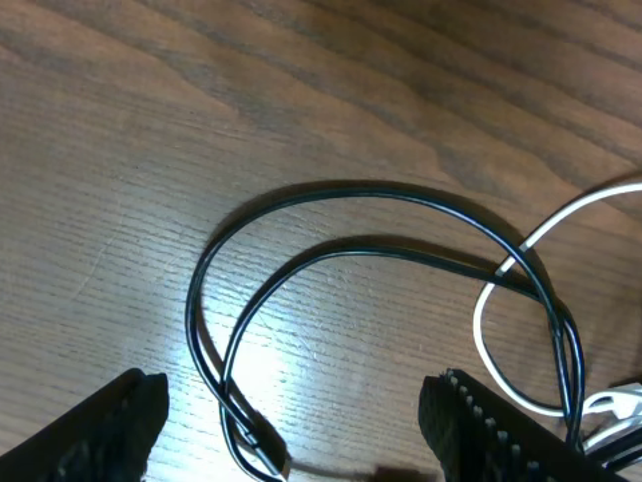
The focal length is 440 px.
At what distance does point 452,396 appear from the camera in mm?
90

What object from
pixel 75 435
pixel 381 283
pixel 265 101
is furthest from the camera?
pixel 381 283

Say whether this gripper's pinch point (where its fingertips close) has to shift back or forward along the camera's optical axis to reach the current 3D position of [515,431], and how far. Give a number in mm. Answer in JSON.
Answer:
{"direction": "back", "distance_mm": 26}

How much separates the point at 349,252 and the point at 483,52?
0.090 metres

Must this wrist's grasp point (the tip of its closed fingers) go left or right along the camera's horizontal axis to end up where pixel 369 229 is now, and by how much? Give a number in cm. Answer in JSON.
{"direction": "right", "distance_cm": 2.6}

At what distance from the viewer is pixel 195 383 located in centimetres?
19.6

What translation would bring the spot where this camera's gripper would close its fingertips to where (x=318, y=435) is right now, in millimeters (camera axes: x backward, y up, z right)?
(-112, -59, 5)

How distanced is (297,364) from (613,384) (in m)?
0.148

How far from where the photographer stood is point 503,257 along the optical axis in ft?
0.615

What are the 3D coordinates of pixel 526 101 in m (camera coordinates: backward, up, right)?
(-0.170, 0.053, 0.078)

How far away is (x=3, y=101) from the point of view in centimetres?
15.8

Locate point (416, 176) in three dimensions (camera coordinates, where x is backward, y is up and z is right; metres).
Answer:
(-0.175, 0.026, 0.038)

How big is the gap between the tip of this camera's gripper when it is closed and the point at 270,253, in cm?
9.1

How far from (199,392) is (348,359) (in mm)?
70

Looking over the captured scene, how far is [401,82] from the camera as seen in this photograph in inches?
6.50

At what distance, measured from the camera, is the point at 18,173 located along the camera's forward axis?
16.5 cm

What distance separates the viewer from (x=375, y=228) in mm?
180

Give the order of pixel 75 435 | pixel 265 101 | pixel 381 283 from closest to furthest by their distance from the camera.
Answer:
pixel 75 435, pixel 265 101, pixel 381 283

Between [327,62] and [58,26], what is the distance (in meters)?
0.099

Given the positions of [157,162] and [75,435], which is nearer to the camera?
[75,435]

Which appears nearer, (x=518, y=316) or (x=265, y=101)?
(x=265, y=101)

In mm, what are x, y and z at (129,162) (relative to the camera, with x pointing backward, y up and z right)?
(-167, 31, -76)

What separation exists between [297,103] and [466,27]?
0.221ft

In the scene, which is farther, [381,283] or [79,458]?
[381,283]

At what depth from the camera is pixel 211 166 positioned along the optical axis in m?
0.169

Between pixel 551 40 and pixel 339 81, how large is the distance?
0.080m

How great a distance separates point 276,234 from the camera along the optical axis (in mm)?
179
